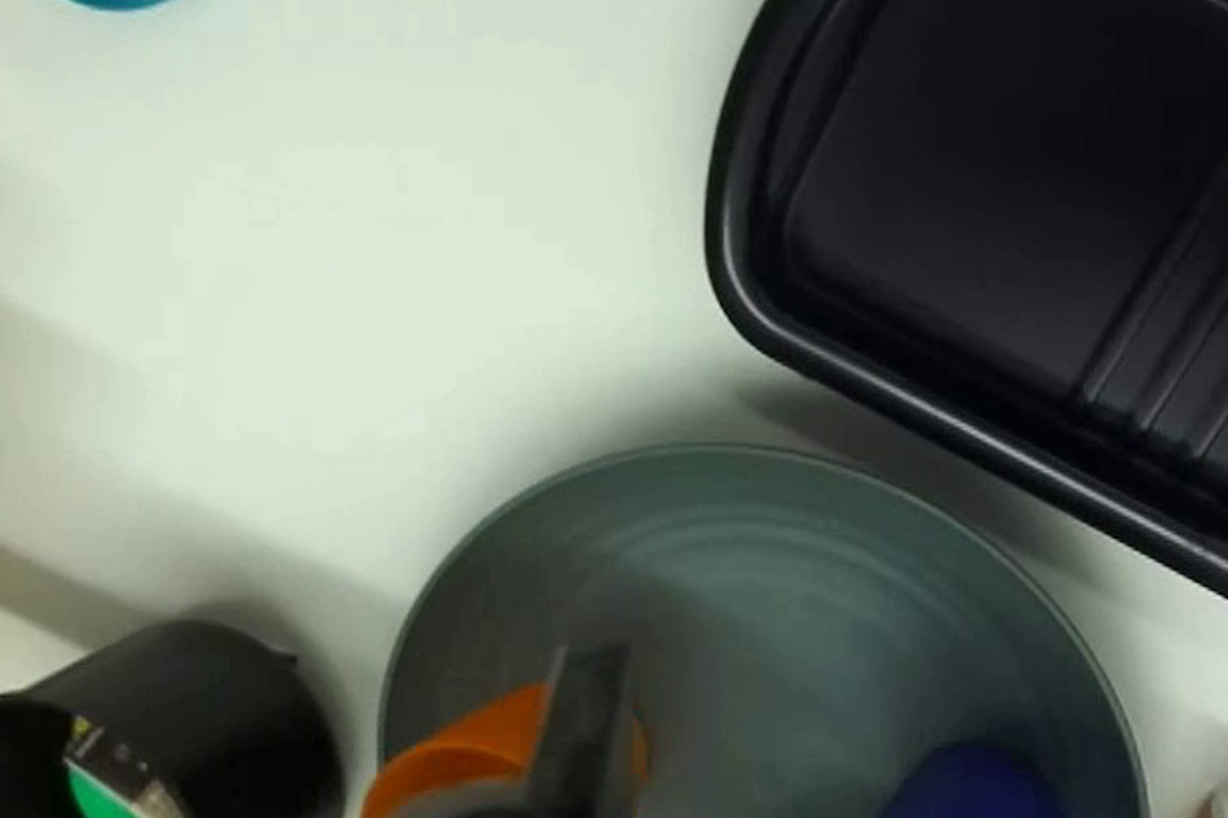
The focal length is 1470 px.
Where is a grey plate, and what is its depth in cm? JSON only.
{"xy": [841, 634], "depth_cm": 47.6}
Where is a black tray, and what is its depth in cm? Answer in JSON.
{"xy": [1224, 252], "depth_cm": 41.3}
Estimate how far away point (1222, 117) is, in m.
0.402
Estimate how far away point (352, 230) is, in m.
0.483
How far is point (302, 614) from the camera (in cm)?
53.1
